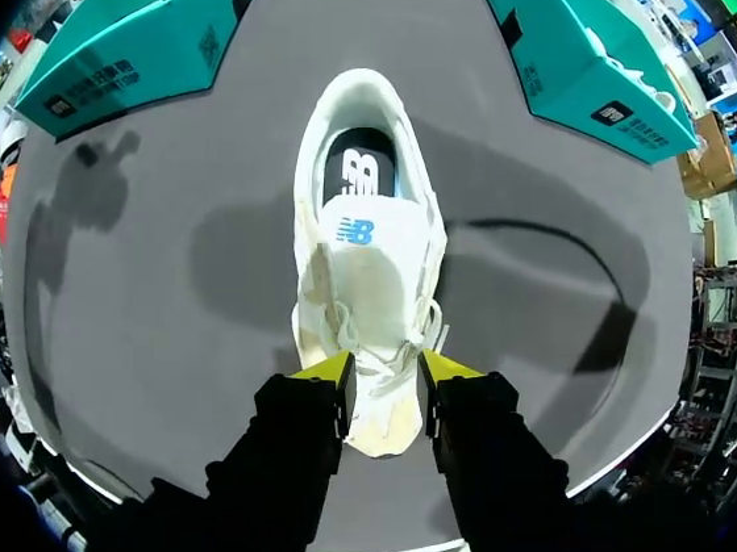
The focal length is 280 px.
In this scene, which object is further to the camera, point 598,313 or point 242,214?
point 598,313

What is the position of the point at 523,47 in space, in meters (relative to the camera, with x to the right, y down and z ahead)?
(0.210, -0.309, 0.241)

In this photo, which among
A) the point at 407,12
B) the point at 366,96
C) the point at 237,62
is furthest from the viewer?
the point at 407,12

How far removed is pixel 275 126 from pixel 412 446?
0.356m

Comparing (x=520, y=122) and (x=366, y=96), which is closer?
(x=366, y=96)

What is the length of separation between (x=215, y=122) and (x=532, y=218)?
1.201 feet

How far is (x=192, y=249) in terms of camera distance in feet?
0.760

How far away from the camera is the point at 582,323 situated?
10.93 inches

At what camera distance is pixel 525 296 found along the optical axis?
267mm

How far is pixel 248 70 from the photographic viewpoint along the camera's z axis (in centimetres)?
23.6

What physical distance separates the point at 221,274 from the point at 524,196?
1.067 ft

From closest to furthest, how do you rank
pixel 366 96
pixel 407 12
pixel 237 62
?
pixel 366 96 < pixel 237 62 < pixel 407 12

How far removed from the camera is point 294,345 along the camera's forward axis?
9.52 inches

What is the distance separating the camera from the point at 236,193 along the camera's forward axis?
237mm

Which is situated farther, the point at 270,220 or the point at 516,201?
the point at 516,201

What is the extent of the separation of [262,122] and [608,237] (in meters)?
0.466

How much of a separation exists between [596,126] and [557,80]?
121 millimetres

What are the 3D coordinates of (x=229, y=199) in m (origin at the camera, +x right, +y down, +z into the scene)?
(-0.134, -0.071, 0.236)

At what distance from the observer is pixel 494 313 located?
26.3 centimetres

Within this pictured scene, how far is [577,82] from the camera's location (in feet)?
0.602

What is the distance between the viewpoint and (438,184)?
0.258 metres

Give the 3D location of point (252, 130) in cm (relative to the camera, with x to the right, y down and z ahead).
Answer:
(-12.1, -14.4, 23.8)

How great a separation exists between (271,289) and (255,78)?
23.6cm
